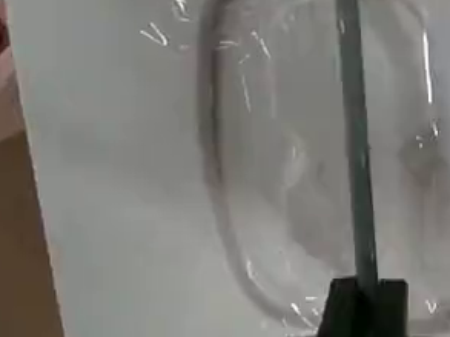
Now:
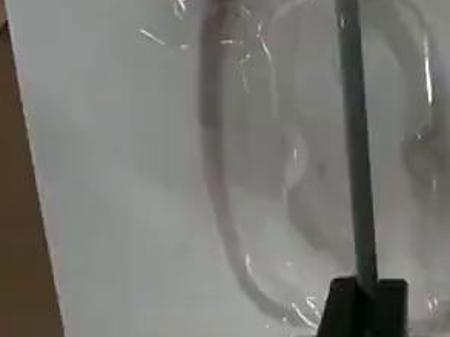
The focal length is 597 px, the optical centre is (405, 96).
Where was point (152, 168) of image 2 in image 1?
out of view
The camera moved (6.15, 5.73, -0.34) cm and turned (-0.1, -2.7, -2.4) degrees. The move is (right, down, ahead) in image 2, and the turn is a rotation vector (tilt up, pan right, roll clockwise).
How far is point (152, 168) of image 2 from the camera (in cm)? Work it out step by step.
Same point in image 1: out of view, so can't triangulate
Depth ≈ 17.0 cm
